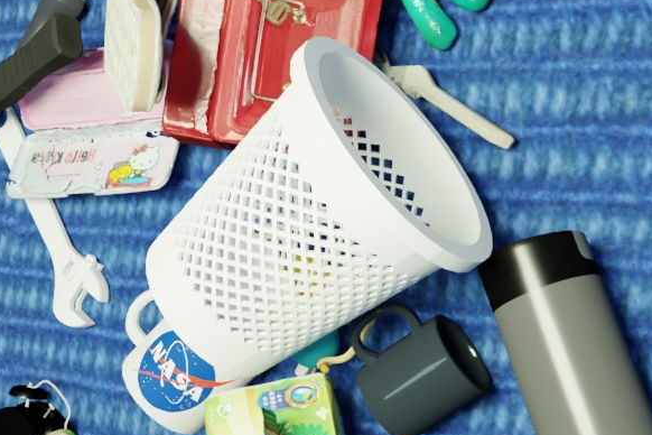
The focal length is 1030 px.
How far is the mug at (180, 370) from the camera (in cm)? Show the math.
Endpoints: (137, 297), (245, 385)
True span ≈ 12.2 cm
Apparent span = √((245 − 137)² + (385 − 297)²) = 139 px
Depth = focal length × true span ÷ apparent span = 1030 × 12.2 ÷ 139 = 90.4 cm
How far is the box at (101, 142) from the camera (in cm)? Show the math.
Endpoints: (19, 149), (179, 149)
True span ≈ 15.5 cm
Apparent span = 179 − 19 = 160 px
Depth = focal length × true span ÷ apparent span = 1030 × 15.5 ÷ 160 = 99.8 cm
